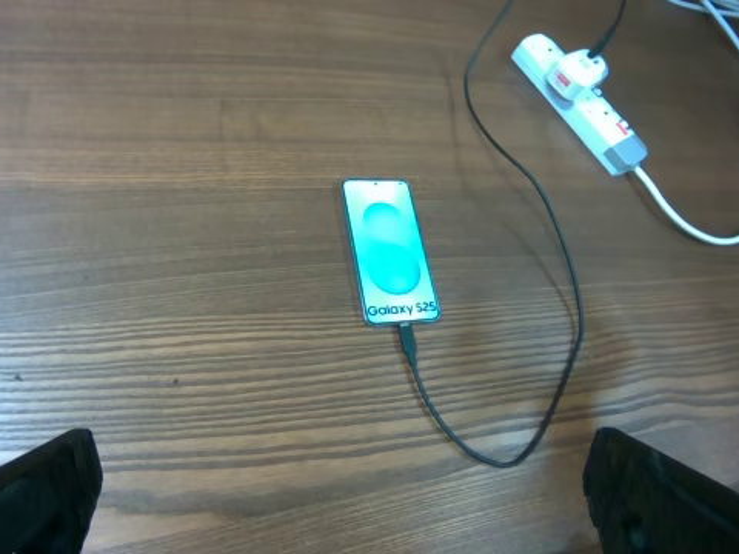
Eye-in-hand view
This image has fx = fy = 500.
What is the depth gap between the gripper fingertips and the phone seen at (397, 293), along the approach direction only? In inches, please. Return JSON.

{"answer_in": 12.5}

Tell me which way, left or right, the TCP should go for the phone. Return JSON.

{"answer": "right"}

